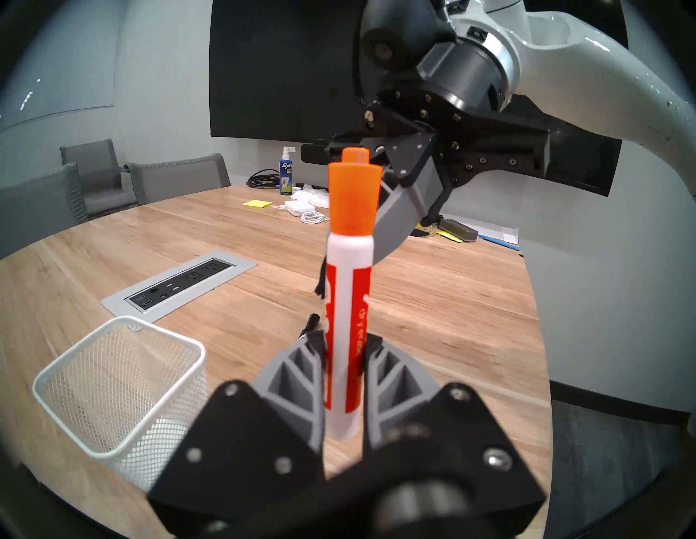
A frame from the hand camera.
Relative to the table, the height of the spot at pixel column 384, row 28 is 0.297 meters.
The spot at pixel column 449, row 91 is 0.272 meters above the table.
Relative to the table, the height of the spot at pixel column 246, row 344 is 0.000 meters.
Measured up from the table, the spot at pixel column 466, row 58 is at 0.298 meters.
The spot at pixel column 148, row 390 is 0.035 meters above the table.
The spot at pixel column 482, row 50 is 0.309 meters above the table.
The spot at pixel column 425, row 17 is 0.309 meters above the table.
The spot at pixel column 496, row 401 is 0.000 meters above the table.
